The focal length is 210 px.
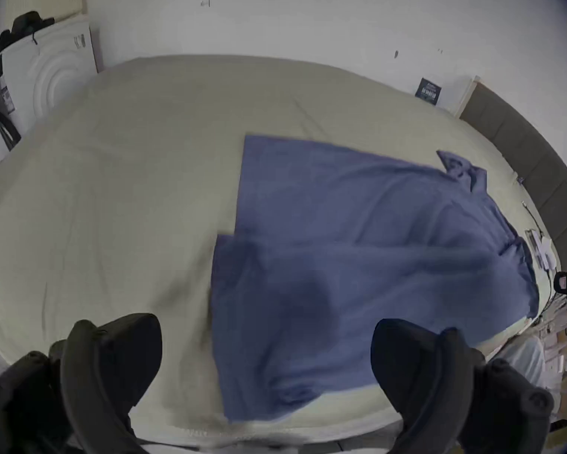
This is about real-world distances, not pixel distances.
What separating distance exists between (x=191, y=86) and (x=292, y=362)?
1.905 feet

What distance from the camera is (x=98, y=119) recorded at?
0.301 metres

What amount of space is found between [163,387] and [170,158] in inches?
10.96

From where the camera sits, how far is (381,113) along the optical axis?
498 mm

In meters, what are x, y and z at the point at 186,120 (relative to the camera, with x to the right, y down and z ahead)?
(-0.169, -0.189, 0.317)

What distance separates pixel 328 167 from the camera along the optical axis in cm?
28.9

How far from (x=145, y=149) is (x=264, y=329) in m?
0.299

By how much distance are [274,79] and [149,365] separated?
659 mm

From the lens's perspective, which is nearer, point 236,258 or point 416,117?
point 236,258

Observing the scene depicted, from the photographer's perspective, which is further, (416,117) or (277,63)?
(277,63)

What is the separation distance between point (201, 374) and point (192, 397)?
0.078 feet

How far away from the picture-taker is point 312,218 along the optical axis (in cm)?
23.6

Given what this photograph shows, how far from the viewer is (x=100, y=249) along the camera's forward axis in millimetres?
173

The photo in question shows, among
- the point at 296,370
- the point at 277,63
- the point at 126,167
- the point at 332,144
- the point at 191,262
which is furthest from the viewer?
the point at 277,63

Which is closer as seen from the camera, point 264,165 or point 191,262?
point 191,262

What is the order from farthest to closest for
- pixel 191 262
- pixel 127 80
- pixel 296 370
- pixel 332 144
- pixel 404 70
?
pixel 404 70
pixel 127 80
pixel 332 144
pixel 191 262
pixel 296 370

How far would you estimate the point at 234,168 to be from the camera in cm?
26.6

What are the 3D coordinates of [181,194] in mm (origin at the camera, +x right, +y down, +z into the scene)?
(-121, -38, 229)

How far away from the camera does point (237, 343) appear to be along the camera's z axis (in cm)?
15.5

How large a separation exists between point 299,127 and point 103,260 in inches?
14.06

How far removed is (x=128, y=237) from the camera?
0.188m

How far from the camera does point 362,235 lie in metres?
0.232

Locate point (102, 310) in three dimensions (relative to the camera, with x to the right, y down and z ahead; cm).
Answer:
(-17.1, 8.2, 14.2)
